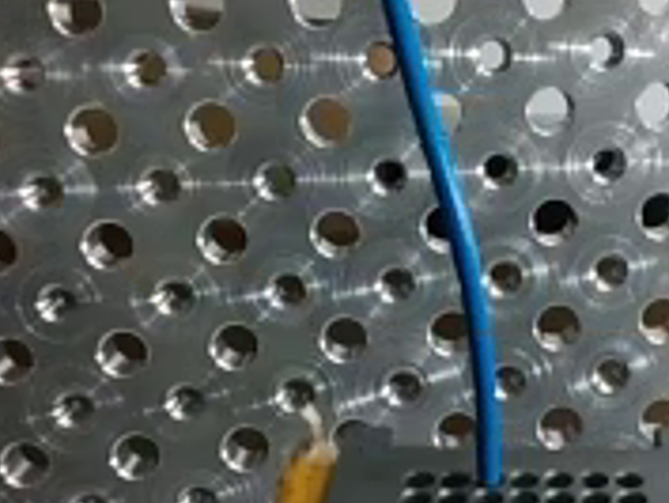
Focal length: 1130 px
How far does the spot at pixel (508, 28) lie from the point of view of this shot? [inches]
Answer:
Approx. 7.9 in.
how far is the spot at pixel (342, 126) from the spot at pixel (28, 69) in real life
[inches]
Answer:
Approx. 2.1 in.
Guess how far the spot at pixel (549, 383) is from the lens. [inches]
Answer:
Approx. 8.4 in.
